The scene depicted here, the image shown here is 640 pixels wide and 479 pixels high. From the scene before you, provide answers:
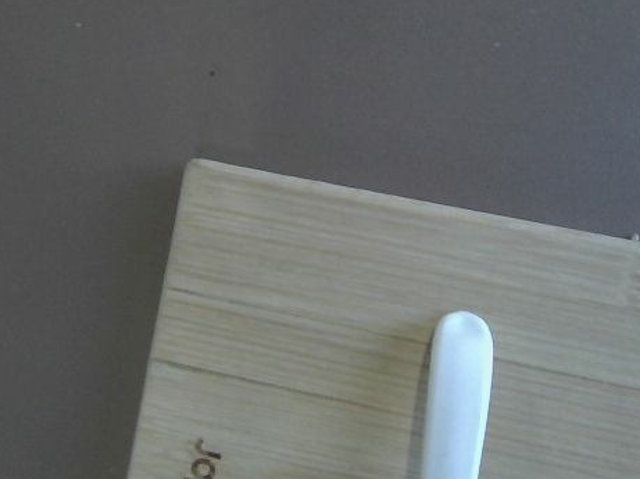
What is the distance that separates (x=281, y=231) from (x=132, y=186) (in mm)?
59

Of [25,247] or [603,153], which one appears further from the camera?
[25,247]

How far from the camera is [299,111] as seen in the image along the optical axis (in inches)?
8.27

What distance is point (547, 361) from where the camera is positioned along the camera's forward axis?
0.615 ft

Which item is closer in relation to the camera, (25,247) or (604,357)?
(604,357)

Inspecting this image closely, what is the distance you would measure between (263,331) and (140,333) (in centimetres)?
5.0

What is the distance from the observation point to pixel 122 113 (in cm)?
21.8

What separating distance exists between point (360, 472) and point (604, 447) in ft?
0.24

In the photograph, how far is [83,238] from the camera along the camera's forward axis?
0.730ft

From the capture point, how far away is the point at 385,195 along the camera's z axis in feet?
0.65

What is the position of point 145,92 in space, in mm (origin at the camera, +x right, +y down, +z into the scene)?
(-59, -50, 217)

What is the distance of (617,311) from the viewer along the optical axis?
184 mm

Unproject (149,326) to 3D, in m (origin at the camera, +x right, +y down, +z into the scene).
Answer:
(-0.057, 0.029, 0.221)

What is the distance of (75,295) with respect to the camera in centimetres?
22.4

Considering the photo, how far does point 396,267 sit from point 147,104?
0.10 metres

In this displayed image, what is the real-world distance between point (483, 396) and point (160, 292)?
11.0cm

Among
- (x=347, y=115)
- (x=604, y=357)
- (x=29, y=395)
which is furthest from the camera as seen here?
(x=29, y=395)

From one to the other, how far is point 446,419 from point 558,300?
48 millimetres

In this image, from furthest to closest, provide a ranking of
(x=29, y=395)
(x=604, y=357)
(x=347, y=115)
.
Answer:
(x=29, y=395), (x=347, y=115), (x=604, y=357)

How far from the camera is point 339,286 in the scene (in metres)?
0.19

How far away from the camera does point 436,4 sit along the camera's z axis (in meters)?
0.20

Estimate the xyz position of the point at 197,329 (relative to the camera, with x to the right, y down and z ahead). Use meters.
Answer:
(-0.037, 0.028, 0.200)

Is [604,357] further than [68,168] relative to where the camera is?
No
